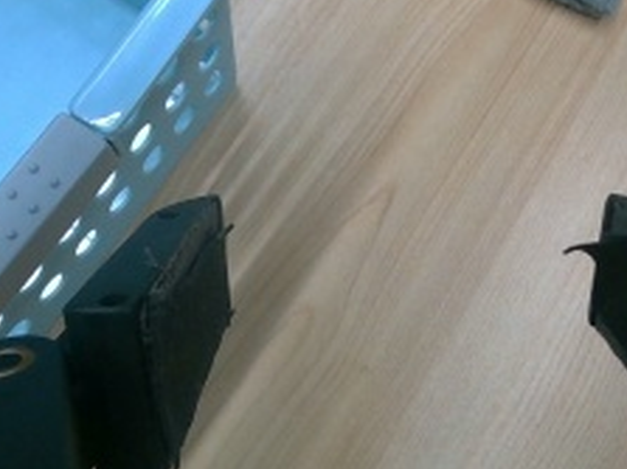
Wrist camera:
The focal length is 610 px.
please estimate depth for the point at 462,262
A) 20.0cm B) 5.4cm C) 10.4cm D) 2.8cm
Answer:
A
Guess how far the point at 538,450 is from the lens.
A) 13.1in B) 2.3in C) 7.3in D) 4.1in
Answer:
C
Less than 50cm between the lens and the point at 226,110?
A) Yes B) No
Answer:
A
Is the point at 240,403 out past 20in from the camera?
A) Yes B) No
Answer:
B
